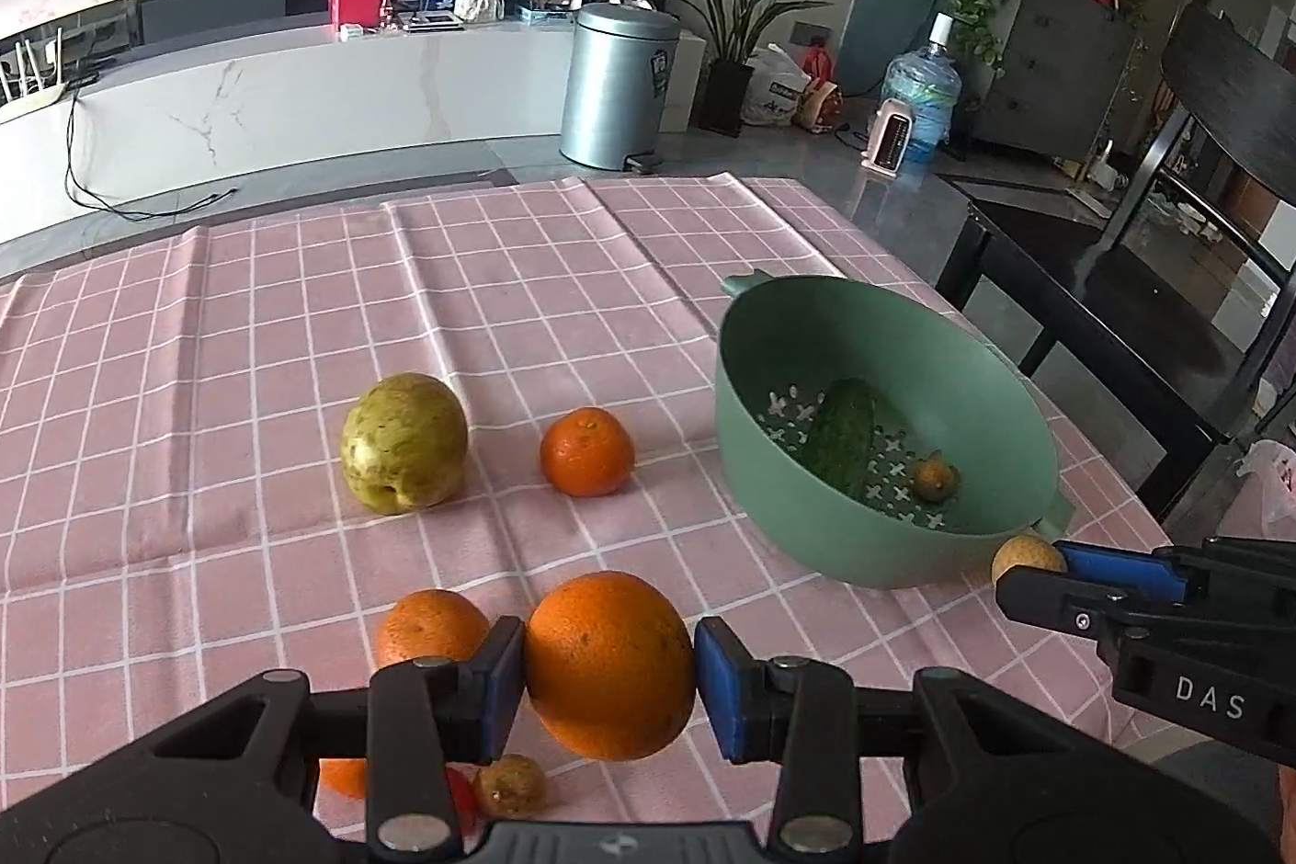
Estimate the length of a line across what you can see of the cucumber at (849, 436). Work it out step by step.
Physical span ≈ 3.5 cm
Edge pixels: (813, 421), (871, 445)
Span in the image = sqrt((871 - 813)^2 + (445 - 421)^2) = 63 px
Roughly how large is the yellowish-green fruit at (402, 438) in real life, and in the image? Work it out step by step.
Physical span ≈ 6.2 cm
Edge pixels: (389, 377), (418, 509)
Span in the image = sqrt((418 - 389)^2 + (509 - 377)^2) = 135 px
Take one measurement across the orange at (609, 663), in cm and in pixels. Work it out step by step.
Physical span ≈ 4.1 cm
Edge pixels: (609, 572), (609, 759)
Span in the image = 759 - 572 = 187 px
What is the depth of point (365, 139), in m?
1.481
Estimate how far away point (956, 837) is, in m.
0.054
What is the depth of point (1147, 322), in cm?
63.0
